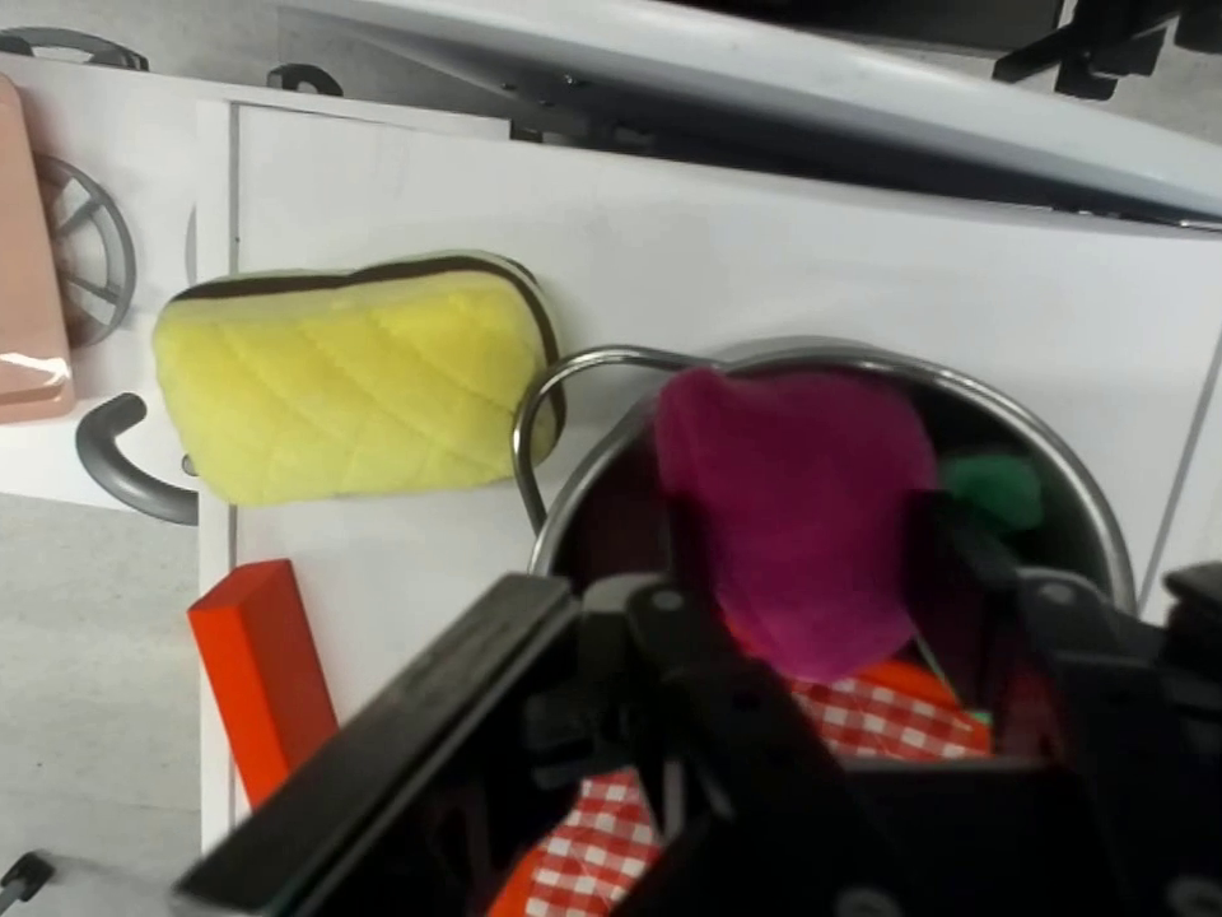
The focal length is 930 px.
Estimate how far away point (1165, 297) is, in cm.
21.5
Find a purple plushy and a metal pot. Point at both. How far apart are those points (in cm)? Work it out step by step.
Purple plushy: pixel (796, 465), depth ≈ 16.1 cm
Metal pot: pixel (1106, 529), depth ≈ 17.4 cm
Offset in the image plane ≈ 6.1 cm
Depth offset = 17.4 - 16.1 = 1.3 cm
Distance = sqrt(offset in the image plane^2 + depth offset^2) = sqrt(6.1^2 + 1.3^2) = 6.2 cm
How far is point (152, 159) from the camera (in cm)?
60.9
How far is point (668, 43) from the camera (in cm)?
16.5
